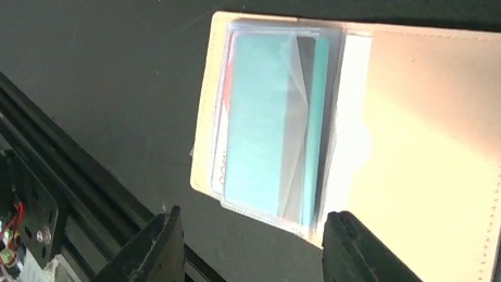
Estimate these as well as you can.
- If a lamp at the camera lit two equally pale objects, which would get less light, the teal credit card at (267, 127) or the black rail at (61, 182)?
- The black rail.
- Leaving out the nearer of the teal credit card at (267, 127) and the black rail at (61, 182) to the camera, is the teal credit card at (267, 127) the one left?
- No.
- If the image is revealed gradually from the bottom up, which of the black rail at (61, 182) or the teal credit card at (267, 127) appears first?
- The black rail.
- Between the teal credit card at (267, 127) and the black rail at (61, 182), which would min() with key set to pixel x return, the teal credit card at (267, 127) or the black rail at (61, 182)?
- The black rail.
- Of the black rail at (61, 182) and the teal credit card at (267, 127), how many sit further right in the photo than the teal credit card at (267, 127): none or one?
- None.
